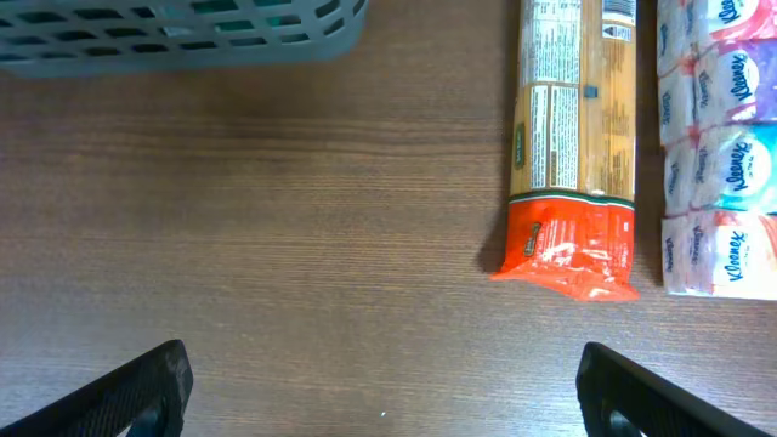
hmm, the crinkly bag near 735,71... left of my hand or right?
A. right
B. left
A
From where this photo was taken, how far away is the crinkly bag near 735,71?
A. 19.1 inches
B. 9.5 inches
B
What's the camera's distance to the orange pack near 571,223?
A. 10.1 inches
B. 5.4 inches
A
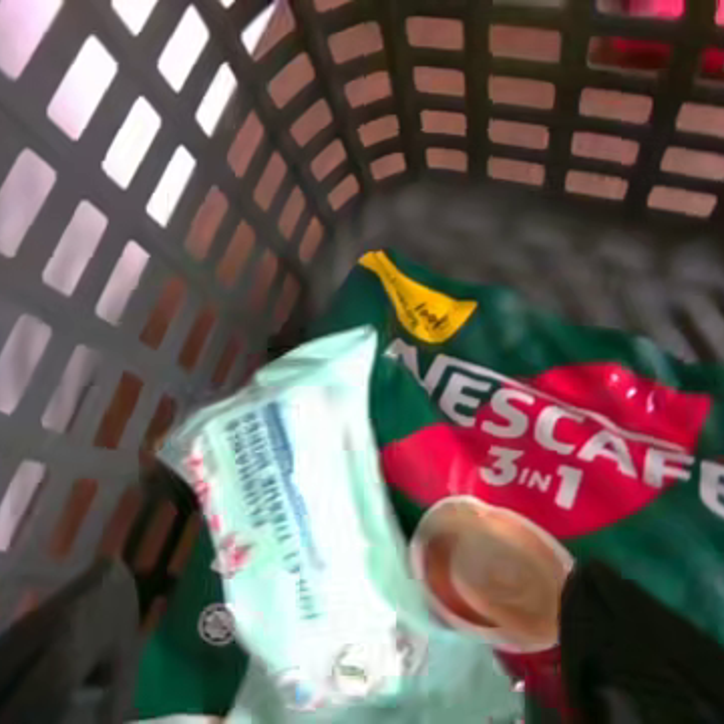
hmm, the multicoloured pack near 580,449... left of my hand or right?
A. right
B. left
A
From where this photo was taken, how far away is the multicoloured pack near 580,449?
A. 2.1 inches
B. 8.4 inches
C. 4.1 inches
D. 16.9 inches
B
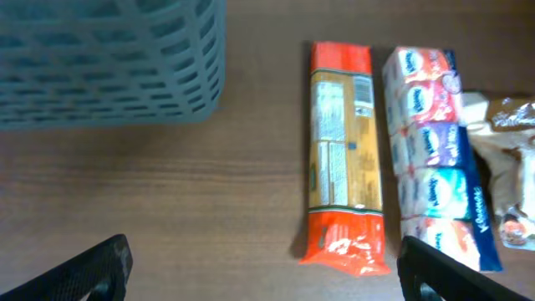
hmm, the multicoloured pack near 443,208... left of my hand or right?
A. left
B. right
B
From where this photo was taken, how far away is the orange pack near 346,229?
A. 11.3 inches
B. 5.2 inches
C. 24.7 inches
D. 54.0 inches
A
